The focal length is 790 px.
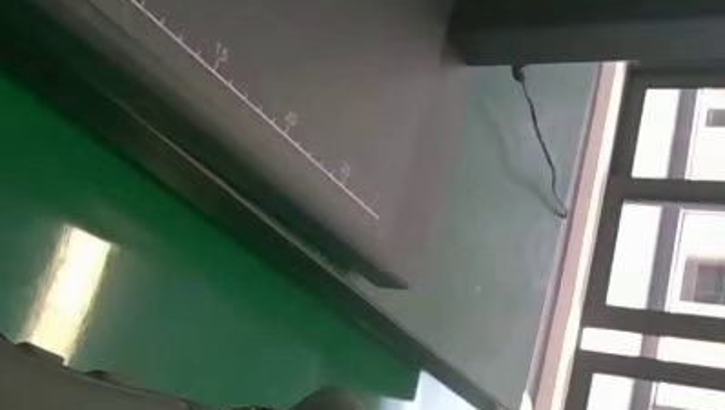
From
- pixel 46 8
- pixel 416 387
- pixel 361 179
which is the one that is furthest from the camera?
pixel 416 387

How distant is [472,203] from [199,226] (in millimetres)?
196

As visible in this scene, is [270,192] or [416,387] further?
[416,387]

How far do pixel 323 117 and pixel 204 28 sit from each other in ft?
0.244

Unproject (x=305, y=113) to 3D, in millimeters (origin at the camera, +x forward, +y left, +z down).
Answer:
(344, 23, -39)

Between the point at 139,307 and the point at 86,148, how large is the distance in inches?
3.04

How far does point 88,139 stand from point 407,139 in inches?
5.96

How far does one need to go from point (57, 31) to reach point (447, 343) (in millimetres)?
329

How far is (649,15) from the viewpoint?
37.9 cm

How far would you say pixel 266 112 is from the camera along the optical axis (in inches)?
12.77

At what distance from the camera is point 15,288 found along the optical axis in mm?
327

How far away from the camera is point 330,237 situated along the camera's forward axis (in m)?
0.373

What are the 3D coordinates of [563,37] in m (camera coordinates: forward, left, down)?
(0.409, -0.107, -0.088)

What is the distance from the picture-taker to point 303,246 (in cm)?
38.7

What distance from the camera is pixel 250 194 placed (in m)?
0.350

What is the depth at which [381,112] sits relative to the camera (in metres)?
0.389

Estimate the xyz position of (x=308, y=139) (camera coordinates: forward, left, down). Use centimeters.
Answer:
(34.6, 2.2, -2.8)

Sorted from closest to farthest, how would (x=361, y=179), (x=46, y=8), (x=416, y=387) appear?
(x=46, y=8) → (x=361, y=179) → (x=416, y=387)

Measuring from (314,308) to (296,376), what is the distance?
4.1cm

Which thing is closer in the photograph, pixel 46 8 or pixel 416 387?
pixel 46 8

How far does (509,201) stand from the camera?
1.861 feet

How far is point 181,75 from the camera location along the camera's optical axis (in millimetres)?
288
